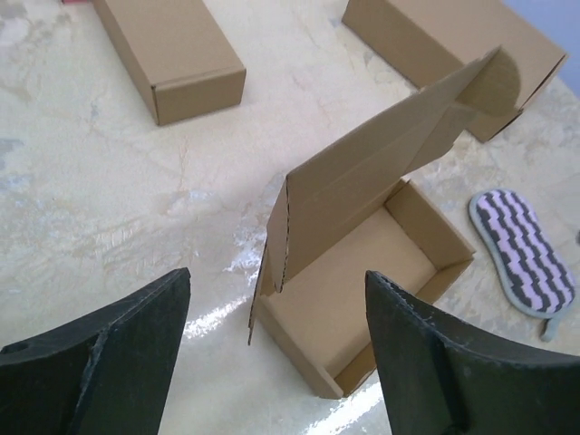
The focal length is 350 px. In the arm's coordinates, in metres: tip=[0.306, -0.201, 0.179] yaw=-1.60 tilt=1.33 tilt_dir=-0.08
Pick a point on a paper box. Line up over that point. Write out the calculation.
Paper box: pixel (323, 222)
Where the gripper would land: (241, 340)
Gap right in the image ≈ 0.045 m
Gap up in the image ≈ 0.067 m
Image right, in the arm's axes = (cos(yaw), sin(yaw)) = (cos(-1.60), sin(-1.60)) = (-0.029, -1.000)
Image up, in the arm's axes = (-sin(yaw), cos(yaw)) = (1.000, -0.029)
Move = gap right × image right + gap up × image up = 0.045 × (-0.029, -1.000) + 0.067 × (1.000, -0.029) = (0.066, -0.047) m
Target = tip + move = (0.306, -0.201) + (0.066, -0.047) = (0.372, -0.248) m
Distance to move = √(0.066² + (-0.047)²) = 0.081 m
Lined up before the move (within 0.02 m)? 0.081 ≥ 0.02, so no
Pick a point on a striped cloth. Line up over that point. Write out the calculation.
Striped cloth: pixel (542, 283)
Where the gripper would land: (241, 340)
Gap right in the image ≈ 0.306 m
Gap up in the image ≈ 0.063 m
Image right, in the arm's axes = (cos(yaw), sin(yaw)) = (cos(-1.60), sin(-1.60)) = (-0.029, -1.000)
Image up, in the arm's axes = (-sin(yaw), cos(yaw)) = (1.000, -0.029)
Move = gap right × image right + gap up × image up = 0.306 × (-0.029, -1.000) + 0.063 × (1.000, -0.029) = (0.054, -0.308) m
Target = tip + move = (0.306, -0.201) + (0.054, -0.308) = (0.360, -0.509) m
Distance to move = √(0.054² + (-0.308)²) = 0.313 m
Lined up before the move (within 0.02 m)? 0.313 ≥ 0.02, so no
